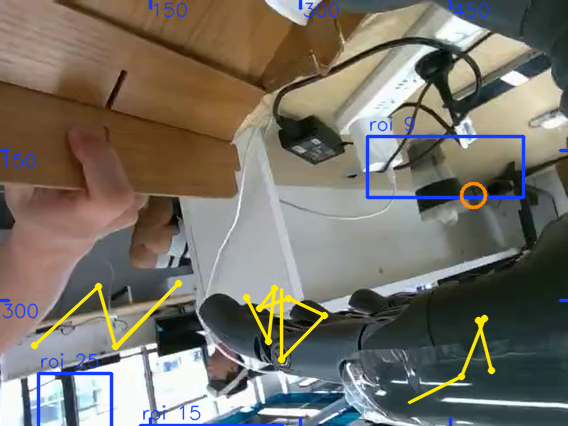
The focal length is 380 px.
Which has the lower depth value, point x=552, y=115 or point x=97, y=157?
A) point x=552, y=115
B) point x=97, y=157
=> B
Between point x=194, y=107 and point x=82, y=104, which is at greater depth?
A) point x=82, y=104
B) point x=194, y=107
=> B
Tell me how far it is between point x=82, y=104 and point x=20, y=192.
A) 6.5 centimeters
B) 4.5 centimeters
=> A
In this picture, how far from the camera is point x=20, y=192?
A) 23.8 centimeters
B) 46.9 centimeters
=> A
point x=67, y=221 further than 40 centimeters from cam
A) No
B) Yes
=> A
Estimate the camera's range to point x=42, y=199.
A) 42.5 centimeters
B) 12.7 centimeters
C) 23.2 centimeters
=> C
